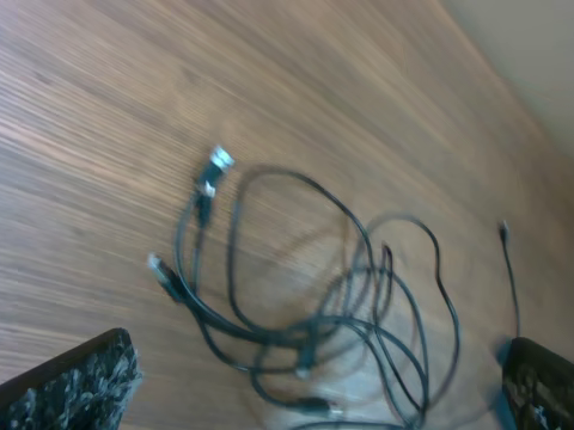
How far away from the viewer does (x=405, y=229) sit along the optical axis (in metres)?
0.387

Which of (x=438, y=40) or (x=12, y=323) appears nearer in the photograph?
(x=12, y=323)

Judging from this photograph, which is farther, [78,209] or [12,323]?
[78,209]

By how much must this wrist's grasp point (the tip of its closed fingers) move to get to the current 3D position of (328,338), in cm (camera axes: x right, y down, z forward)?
(2.6, 6.9, 22.5)

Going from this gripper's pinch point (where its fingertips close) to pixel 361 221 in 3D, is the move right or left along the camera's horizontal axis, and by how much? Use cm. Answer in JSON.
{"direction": "right", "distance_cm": 6.1}

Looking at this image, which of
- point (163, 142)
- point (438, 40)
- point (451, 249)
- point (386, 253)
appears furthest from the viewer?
point (438, 40)

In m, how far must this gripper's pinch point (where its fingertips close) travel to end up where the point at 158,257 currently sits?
0.183

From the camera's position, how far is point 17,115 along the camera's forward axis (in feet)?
0.729

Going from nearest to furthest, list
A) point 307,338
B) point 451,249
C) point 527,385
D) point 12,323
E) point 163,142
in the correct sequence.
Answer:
point 527,385, point 12,323, point 163,142, point 307,338, point 451,249

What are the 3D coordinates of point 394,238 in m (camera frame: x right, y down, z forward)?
(0.106, 0.023, 0.376)

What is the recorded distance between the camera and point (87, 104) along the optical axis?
9.50 inches

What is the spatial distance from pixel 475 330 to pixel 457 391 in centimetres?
7.5

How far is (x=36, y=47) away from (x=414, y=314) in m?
0.365

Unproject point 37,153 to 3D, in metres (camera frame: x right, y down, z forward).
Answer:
(-0.136, -0.034, 0.225)

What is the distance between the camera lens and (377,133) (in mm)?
377

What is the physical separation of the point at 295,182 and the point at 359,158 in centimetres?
7.8

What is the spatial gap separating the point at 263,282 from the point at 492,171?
0.373m

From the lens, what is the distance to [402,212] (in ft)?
1.267

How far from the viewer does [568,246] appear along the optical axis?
2.032 feet

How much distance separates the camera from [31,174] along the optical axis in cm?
22.3

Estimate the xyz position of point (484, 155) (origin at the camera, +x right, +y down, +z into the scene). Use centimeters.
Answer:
(26.1, -7.8, 48.8)

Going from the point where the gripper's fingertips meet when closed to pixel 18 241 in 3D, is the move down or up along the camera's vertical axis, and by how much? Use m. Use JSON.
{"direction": "up", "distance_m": 0.020}

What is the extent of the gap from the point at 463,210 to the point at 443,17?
24.4 cm

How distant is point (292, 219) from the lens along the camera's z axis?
312 mm

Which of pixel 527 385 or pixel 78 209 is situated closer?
pixel 527 385

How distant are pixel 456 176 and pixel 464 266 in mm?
109

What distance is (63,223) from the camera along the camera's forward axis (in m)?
0.228
